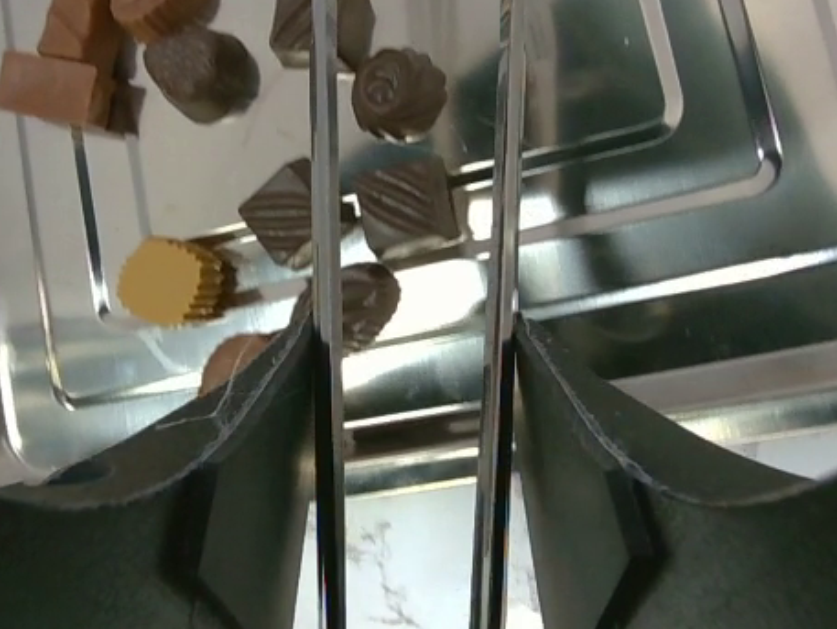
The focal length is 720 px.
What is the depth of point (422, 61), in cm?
21.5
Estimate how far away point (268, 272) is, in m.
0.23
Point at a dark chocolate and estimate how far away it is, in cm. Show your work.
Pixel: (204, 70)
Endpoints: (184, 28), (223, 117)
Apparent size = √((223 − 184)² + (117 − 28)²) = 97 px
Real size ≈ 3.0 cm
Distance from the camera = focal length × real size ÷ apparent size = 720 × 3.0 ÷ 97 = 22.3 cm
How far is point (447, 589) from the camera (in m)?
0.21
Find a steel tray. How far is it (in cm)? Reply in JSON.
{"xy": [766, 215], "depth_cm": 19.8}
